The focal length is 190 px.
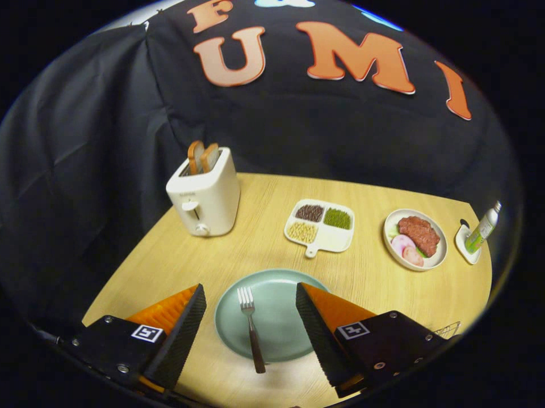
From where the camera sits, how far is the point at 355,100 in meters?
0.459

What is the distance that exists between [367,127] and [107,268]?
4.246ft

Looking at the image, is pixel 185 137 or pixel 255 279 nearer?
pixel 255 279

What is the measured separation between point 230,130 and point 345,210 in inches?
22.00

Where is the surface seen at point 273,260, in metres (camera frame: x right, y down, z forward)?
(0.004, 0.142, 0.387)

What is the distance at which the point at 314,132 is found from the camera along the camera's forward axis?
596 mm

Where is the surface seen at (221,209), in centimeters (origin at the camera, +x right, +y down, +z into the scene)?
(-11.3, 1.3, 40.4)

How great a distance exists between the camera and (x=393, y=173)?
0.575 meters

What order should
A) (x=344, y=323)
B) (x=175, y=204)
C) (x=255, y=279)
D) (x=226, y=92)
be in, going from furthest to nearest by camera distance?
(x=226, y=92) > (x=175, y=204) > (x=255, y=279) > (x=344, y=323)

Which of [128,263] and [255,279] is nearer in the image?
[255,279]

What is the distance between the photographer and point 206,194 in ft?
1.178

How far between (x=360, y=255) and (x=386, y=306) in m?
0.152

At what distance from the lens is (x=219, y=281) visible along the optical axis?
0.340 m

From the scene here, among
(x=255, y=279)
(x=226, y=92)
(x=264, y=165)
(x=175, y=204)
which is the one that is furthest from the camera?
(x=264, y=165)

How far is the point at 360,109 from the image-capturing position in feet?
1.553

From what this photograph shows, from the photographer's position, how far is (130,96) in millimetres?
498

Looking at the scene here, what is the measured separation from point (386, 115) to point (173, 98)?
85.6 cm

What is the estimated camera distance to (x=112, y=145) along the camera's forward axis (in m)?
0.530

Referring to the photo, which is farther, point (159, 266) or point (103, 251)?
point (103, 251)

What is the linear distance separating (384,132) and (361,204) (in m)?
0.292

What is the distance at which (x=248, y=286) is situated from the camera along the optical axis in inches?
12.36

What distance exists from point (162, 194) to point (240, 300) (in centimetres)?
75.0

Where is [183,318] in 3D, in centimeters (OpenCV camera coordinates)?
(-5.0, 7.7, 7.9)
